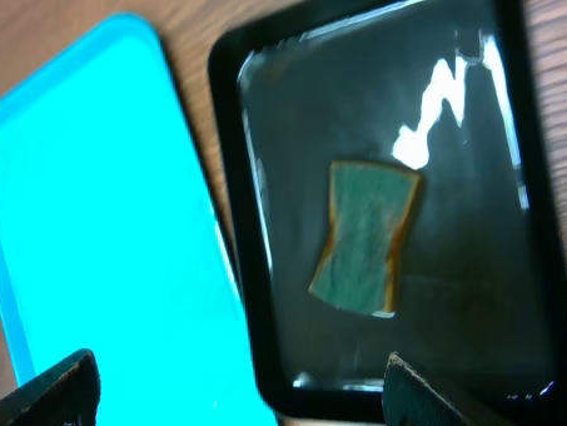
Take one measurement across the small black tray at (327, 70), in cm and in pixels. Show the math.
Actual size ≈ 19.6 cm
Edges: (237, 252), (552, 198)
Size in pixels = sqrt((552 - 237)^2 + (252 - 198)^2) = 320 px
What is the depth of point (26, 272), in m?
0.449
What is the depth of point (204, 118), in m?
0.339
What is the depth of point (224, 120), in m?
0.295
